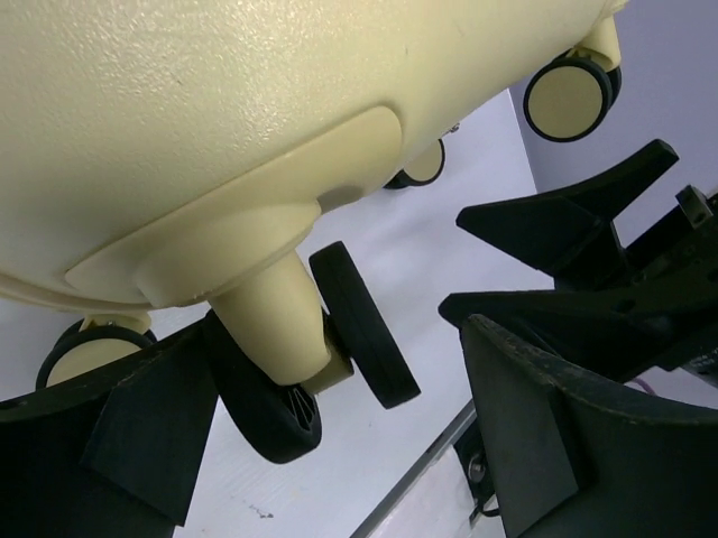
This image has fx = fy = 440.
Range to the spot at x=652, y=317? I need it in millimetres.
The depth is 169 millimetres.
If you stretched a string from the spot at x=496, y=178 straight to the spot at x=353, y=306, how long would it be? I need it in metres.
Somewhere around 0.490 metres.
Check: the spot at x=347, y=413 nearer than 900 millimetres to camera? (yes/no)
Yes
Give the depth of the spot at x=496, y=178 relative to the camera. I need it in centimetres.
The depth is 55.7 centimetres.
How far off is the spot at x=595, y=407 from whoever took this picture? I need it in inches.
The depth is 2.8 inches.
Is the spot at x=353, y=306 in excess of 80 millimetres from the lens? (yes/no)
Yes
